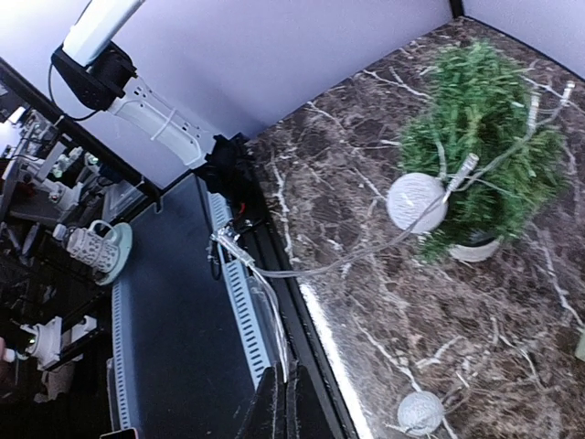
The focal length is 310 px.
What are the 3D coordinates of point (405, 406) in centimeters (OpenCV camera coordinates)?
(15.0, 22.9, 31.9)

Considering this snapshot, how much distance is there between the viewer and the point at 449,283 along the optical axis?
0.39 metres

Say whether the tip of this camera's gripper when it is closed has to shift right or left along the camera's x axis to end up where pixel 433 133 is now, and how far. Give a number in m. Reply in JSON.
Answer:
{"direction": "right", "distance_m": 0.126}

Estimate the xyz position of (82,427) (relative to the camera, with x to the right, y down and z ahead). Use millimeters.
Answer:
(-521, 536, 569)

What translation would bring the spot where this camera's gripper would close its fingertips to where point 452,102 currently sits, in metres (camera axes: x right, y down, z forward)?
(0.137, -0.147, 0.124)

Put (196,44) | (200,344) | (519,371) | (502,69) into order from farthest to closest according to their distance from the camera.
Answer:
(196,44) → (200,344) → (519,371) → (502,69)

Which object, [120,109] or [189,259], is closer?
[120,109]

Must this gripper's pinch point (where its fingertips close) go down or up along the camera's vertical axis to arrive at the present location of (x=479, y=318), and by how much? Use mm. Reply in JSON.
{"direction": "down", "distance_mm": 77}

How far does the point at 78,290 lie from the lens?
2.29 m

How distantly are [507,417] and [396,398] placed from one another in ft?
0.50

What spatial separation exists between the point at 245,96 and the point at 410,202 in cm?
60.1

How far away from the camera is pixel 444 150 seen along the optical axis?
0.23 metres

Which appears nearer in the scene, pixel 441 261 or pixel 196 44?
pixel 441 261

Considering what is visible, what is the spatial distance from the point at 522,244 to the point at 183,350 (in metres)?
0.60

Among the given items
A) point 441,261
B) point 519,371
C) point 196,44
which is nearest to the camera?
point 519,371

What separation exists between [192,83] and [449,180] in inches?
24.43

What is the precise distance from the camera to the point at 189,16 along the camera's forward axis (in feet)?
1.78

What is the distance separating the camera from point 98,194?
1125mm

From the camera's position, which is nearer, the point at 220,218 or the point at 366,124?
the point at 366,124

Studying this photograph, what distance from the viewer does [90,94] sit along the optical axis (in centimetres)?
38.4

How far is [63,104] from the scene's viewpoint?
56.8 cm

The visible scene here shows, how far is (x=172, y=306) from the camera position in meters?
0.61

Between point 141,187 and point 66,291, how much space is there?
2.47 metres

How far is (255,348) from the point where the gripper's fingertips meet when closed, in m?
0.42

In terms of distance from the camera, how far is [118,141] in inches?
27.34

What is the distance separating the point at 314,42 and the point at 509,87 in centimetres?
59.8

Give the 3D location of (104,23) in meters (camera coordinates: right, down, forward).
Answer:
(-0.227, -0.249, 0.297)
